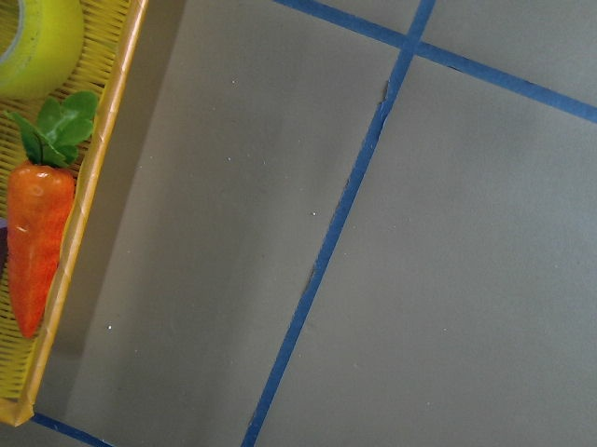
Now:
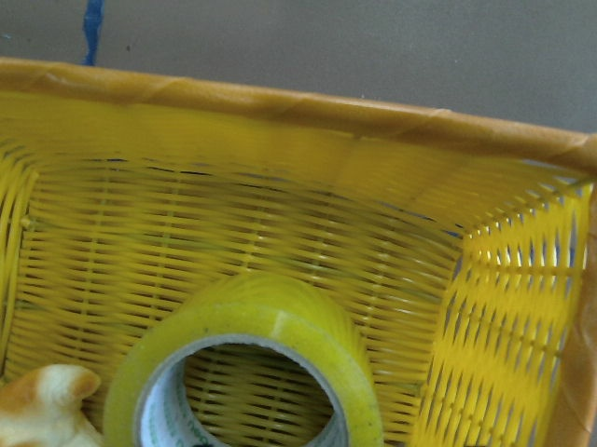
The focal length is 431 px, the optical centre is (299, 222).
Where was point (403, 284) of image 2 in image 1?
out of view
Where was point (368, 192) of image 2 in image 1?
out of view
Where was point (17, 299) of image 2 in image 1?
out of view
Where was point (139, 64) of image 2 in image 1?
out of view
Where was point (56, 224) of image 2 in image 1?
out of view
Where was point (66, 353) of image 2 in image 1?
out of view
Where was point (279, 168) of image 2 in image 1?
out of view
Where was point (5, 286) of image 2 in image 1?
out of view
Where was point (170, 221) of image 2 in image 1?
out of view
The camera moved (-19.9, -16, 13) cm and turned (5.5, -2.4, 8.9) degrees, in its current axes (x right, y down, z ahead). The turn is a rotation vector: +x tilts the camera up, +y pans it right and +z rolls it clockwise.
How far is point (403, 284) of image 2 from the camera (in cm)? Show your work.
Same point in image 1: out of view, so can't triangulate
Depth ≈ 20.6 cm
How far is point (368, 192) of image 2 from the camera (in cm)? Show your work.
Same point in image 1: out of view, so can't triangulate
Depth ≈ 19.7 cm
